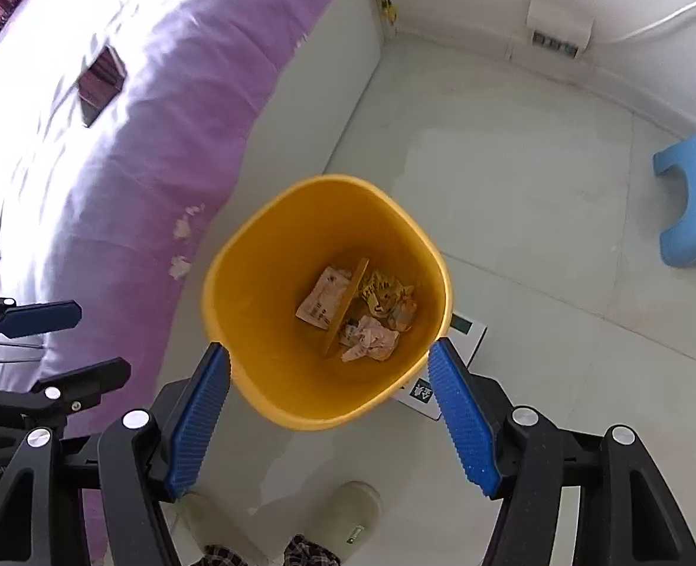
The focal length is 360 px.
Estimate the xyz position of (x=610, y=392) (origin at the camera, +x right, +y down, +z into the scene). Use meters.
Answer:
(0.515, 0.226, 0.555)

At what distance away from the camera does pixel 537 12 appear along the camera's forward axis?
517 millimetres

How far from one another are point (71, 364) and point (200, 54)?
353 mm

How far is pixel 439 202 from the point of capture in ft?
2.28

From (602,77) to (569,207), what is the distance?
13.84 inches

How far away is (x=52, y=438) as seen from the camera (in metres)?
0.06

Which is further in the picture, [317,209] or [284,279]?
[284,279]

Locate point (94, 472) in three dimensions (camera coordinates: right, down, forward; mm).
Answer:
(-60, 47, 62)

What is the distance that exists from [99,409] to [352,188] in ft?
1.21

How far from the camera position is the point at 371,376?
0.50 meters

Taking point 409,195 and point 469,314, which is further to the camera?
point 409,195

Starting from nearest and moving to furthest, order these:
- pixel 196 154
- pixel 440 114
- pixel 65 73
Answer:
pixel 196 154
pixel 65 73
pixel 440 114

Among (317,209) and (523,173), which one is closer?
(317,209)

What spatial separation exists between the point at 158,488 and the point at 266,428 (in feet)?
2.26

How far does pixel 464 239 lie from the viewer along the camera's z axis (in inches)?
26.40

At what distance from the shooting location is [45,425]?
3.81 inches

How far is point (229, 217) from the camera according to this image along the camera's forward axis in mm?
518

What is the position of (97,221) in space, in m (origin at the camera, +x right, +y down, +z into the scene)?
(-0.238, -0.054, 0.282)

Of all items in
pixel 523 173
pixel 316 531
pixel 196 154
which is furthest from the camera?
pixel 523 173

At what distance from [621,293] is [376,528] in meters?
0.67

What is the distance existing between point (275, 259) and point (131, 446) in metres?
0.37

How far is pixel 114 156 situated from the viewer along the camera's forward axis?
0.909 ft

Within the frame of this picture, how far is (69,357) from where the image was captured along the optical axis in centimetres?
29.0
